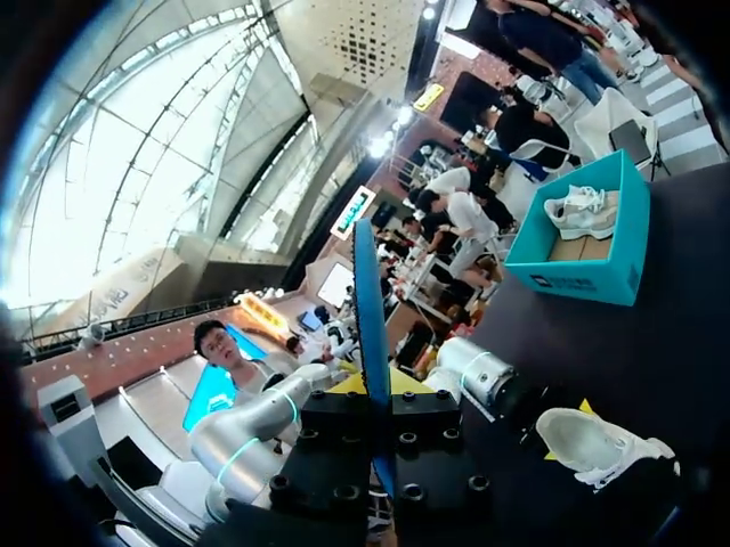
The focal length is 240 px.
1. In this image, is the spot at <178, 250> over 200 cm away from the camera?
Yes.
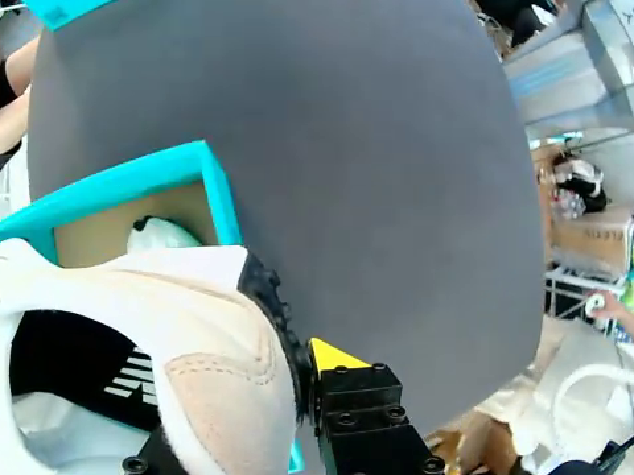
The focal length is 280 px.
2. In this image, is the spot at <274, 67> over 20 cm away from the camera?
Yes.
